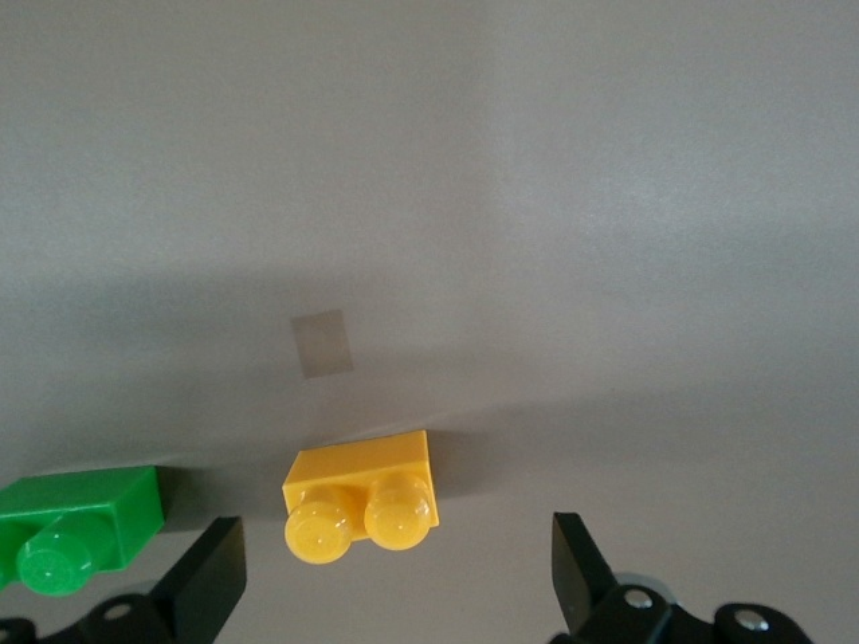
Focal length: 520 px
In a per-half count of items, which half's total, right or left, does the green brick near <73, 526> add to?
left
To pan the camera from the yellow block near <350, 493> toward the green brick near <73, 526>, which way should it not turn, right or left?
right
